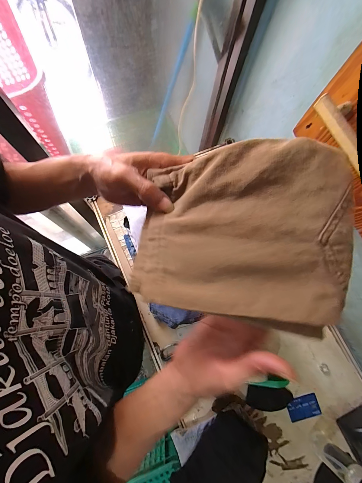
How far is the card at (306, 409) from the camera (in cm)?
56.7
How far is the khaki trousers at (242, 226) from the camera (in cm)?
20.1
